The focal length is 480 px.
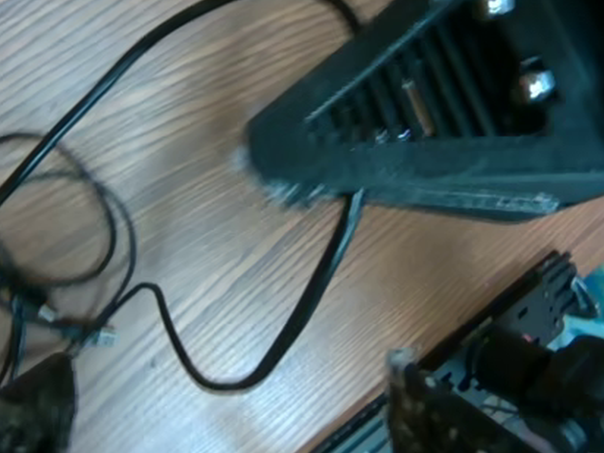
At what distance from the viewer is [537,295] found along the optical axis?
54.1 cm

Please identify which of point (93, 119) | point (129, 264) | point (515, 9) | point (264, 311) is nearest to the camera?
point (515, 9)

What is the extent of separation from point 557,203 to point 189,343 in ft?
1.10

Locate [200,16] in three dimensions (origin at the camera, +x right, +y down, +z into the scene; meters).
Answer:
(-0.082, -0.168, 0.370)

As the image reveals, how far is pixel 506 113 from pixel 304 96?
46 millimetres

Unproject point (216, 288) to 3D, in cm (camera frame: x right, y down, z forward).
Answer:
(-7.4, 5.3, 40.3)

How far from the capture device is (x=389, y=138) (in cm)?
11.3

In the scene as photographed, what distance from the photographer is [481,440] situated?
6.8 centimetres

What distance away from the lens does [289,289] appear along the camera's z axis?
0.43 metres

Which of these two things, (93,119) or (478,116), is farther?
(93,119)

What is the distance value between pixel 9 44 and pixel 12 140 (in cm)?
6.8

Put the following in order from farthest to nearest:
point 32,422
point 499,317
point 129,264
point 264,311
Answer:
point 499,317
point 264,311
point 129,264
point 32,422

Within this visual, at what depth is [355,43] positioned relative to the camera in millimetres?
114

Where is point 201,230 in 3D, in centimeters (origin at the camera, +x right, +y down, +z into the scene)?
(-8.4, 0.4, 39.1)

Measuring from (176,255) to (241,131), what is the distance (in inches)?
4.61

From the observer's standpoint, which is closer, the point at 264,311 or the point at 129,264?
the point at 129,264

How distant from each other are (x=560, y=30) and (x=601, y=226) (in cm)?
58.6

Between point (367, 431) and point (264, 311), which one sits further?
point (367, 431)

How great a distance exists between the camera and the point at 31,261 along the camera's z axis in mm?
334

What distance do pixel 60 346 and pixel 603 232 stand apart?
0.61 m

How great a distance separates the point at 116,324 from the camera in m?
0.37

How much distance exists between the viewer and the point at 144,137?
1.185ft

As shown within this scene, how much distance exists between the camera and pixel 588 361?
0.40 meters
